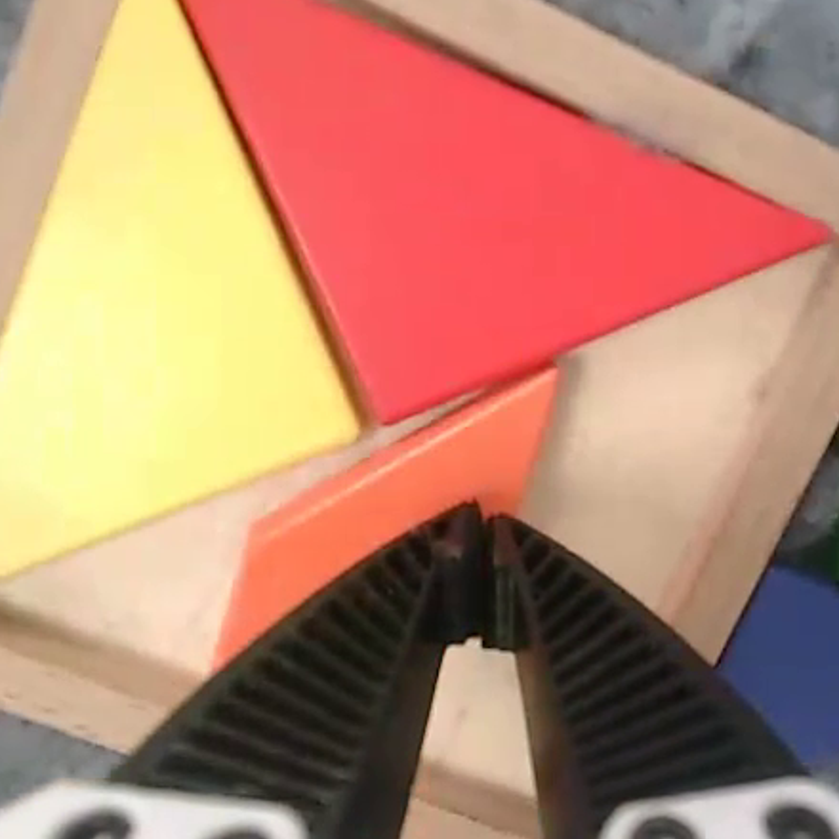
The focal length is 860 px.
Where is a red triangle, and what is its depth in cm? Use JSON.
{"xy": [477, 229], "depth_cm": 12.1}
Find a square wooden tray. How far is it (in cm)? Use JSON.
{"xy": [698, 414], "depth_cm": 13.1}
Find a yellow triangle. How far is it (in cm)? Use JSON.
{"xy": [164, 372], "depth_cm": 12.1}
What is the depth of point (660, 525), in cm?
13.4
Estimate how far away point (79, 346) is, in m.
0.120
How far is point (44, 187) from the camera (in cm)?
11.3
